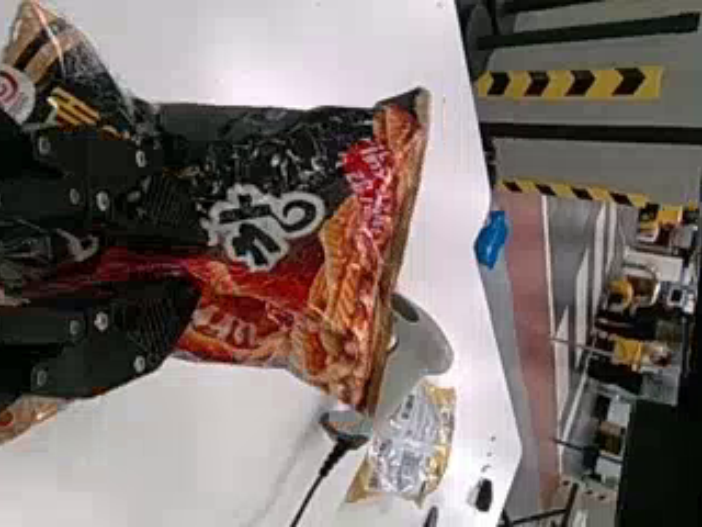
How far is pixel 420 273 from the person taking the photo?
57.2 centimetres

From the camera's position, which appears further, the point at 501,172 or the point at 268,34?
the point at 501,172

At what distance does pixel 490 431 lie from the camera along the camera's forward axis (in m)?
1.149

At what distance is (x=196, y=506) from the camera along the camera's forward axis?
0.355 m

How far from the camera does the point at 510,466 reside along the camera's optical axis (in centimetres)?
137.6

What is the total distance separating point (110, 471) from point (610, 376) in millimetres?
9313

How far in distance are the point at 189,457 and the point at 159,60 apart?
0.266 meters

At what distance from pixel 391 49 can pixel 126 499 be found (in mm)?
416

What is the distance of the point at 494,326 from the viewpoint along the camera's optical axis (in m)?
3.394

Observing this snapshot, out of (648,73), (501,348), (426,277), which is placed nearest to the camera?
(426,277)

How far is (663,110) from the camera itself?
199.5 cm

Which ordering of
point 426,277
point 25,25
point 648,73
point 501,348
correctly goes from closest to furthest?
point 25,25 < point 426,277 < point 648,73 < point 501,348

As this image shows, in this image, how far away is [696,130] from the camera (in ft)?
4.207

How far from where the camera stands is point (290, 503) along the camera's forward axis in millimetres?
452

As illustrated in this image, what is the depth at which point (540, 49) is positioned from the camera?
2339 mm

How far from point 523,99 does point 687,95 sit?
0.663 meters

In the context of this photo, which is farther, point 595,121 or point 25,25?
point 595,121

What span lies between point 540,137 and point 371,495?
1.298 m

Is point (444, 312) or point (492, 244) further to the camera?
point (492, 244)

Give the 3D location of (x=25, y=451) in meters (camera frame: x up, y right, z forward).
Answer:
(-0.100, -0.174, 0.251)

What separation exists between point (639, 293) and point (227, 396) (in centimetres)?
1035.9

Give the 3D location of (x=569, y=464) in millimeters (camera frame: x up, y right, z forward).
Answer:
(-3316, 3599, 7838)

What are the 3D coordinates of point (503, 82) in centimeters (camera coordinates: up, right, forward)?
(88.2, 74.1, 230.6)
